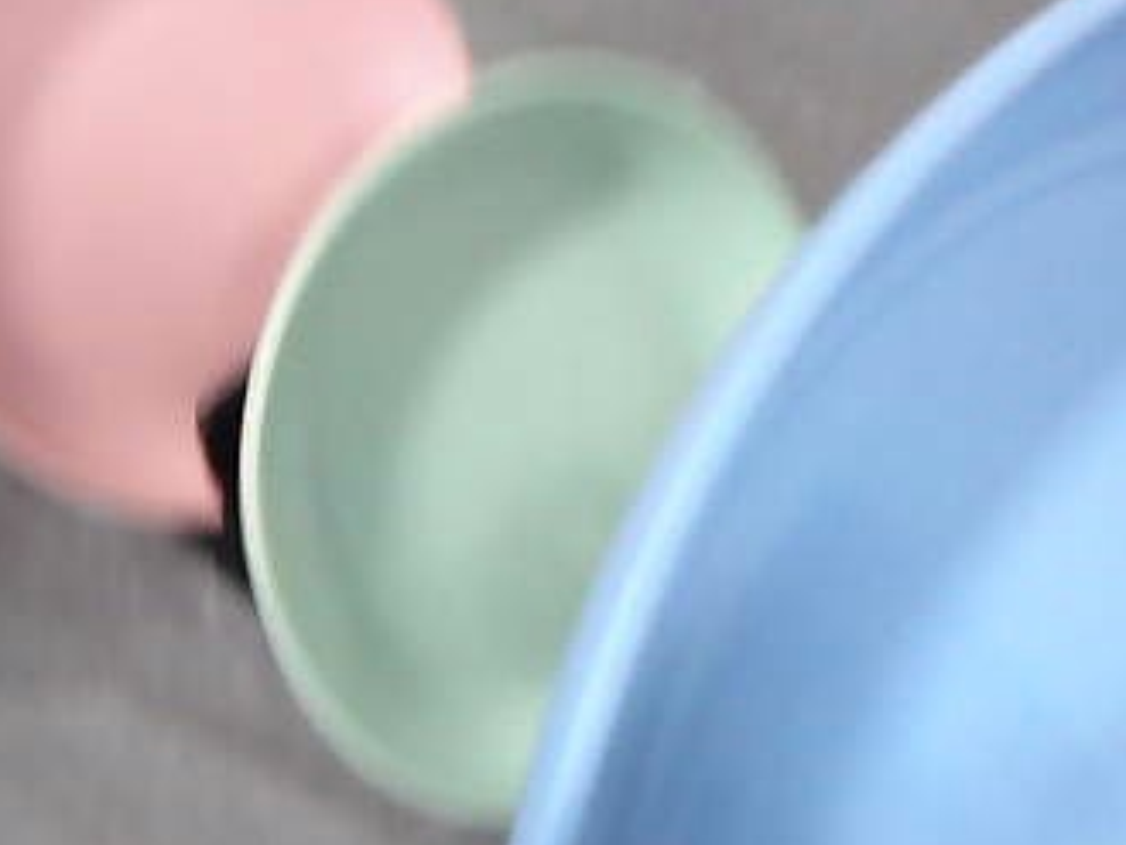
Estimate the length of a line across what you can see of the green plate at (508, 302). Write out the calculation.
True size: about 18.6 cm
Opposite edges: (312, 715), (636, 66)
Size in pixels = sqrt((636 - 312)^2 + (715 - 66)^2) = 725 px
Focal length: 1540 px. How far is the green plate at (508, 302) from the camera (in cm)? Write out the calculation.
Depth = focal length * true size / size in pixels = 1540 * 18.6 / 725 = 39.5 cm
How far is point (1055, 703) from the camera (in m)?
0.170
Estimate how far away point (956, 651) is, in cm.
16.4
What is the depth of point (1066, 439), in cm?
16.2
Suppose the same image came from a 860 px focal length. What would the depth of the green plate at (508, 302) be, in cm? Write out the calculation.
Depth = focal length * true size / size in pixels = 860 * 18.6 / 725 = 22.1 cm
